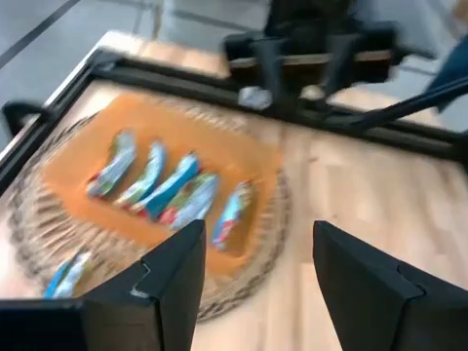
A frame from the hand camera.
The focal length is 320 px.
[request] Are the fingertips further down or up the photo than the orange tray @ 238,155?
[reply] Down
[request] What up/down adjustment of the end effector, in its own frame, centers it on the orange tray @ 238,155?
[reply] Down 7.6 centimeters
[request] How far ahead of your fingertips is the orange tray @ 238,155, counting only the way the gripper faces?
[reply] 36.8 centimeters
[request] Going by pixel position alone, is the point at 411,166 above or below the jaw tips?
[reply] Above
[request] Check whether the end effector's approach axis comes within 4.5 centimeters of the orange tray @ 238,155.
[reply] No
